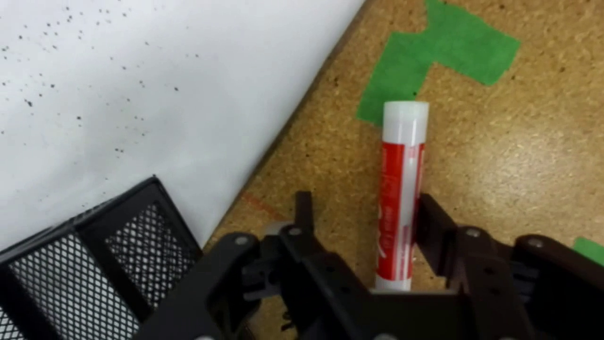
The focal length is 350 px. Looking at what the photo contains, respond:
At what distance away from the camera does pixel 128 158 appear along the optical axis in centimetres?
15.5

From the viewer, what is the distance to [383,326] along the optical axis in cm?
7.3

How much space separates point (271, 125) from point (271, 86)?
1.7 centimetres

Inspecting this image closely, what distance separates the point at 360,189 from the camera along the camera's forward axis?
16.2cm

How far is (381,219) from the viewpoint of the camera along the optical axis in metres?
0.16

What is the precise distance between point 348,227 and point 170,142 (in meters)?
0.09

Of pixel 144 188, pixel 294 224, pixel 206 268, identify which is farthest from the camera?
pixel 144 188

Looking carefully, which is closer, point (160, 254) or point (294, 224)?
point (294, 224)

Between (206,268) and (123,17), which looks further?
(123,17)

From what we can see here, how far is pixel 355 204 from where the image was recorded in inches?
6.44

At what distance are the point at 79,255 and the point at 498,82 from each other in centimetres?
21.1

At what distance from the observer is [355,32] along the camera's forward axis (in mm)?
143

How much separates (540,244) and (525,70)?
0.251 ft

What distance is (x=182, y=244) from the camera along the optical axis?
0.16 meters

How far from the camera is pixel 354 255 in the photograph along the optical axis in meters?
0.17

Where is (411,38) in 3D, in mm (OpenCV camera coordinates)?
(45, -55, 144)

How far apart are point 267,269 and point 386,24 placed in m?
0.11

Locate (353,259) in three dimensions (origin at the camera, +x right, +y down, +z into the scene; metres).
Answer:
(0.025, 0.044, 0.171)

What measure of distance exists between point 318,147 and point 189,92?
60 mm

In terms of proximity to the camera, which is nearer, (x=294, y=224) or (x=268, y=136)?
(x=294, y=224)

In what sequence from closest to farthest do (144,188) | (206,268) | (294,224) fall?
(206,268) < (294,224) < (144,188)

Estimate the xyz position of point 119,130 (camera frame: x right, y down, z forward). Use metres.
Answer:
(-0.080, -0.018, 0.152)

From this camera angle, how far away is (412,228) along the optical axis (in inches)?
6.10
